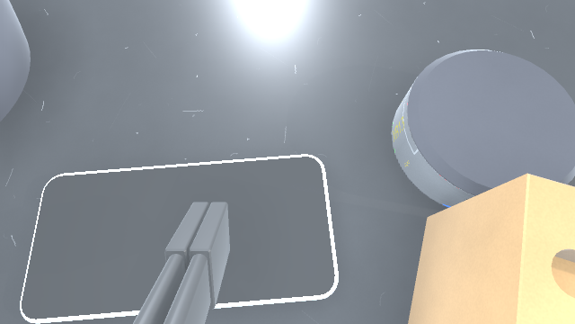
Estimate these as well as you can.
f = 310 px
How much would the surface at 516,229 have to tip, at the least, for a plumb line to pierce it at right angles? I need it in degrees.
90
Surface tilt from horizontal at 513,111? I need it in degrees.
0
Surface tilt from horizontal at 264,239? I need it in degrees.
0
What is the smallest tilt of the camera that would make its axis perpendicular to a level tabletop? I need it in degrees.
20
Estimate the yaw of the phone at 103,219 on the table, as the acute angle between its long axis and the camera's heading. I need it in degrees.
88
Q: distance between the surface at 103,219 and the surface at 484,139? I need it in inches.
8
